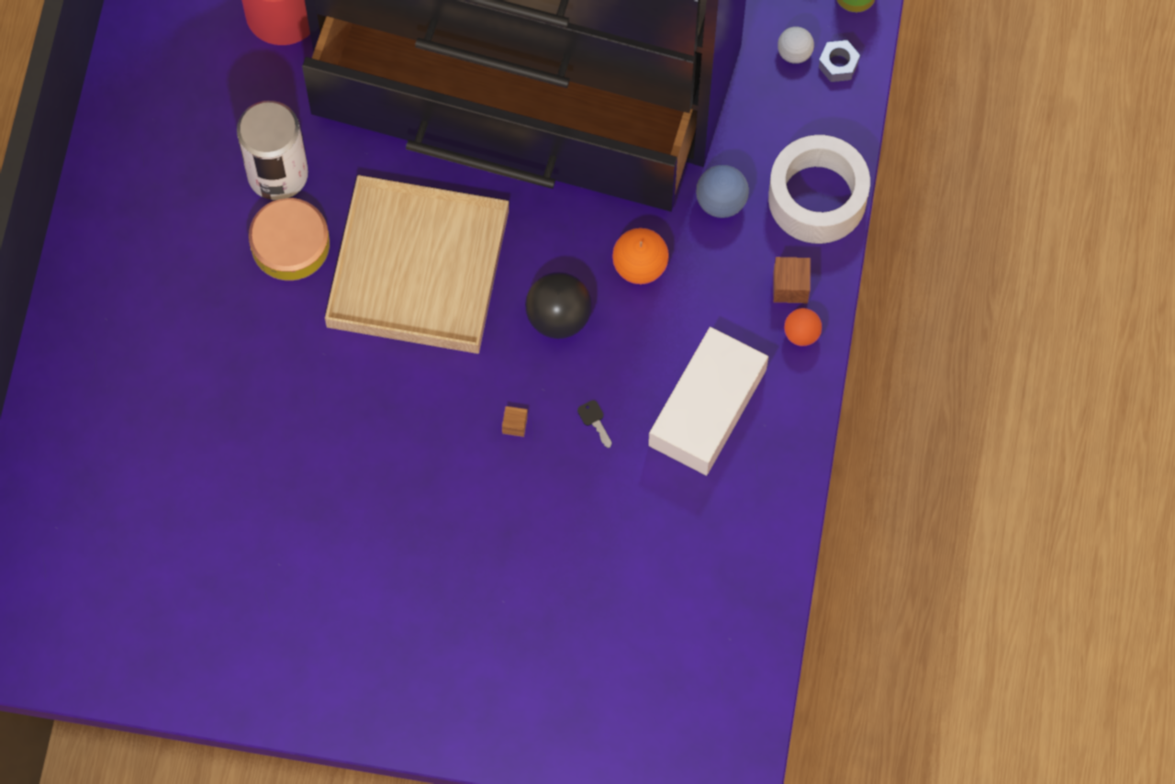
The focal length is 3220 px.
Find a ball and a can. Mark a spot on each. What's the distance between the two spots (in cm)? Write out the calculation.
Ball: at (795, 45), depth: about 353.8 cm
Can: at (273, 150), depth: about 340.2 cm
Offset across the image: about 57.4 cm
Depth offset = 353.8 - 340.2 = 13.6 cm
Straight-line distance = sqrt(offset across the image^2 + depth offset^2) = sqrt(57.4^2 + 13.6^2) = 59.0 cm
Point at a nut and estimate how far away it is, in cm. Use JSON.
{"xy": [843, 51], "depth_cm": 356.5}
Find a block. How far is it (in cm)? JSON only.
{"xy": [514, 421], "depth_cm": 340.3}
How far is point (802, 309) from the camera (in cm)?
343.6
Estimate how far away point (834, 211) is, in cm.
345.9
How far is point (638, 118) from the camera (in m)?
3.53
